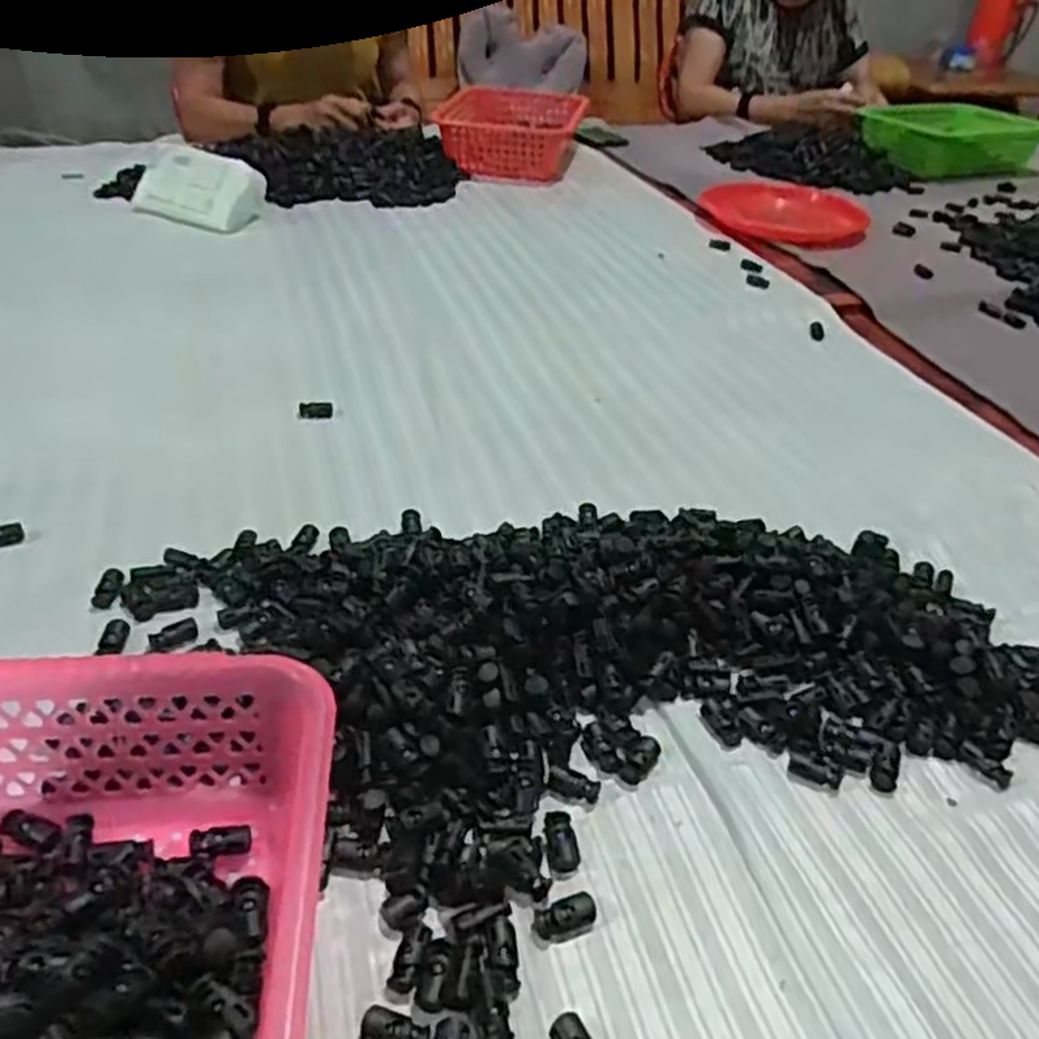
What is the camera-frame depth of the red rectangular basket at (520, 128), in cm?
133.8
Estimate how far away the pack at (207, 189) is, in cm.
109.9
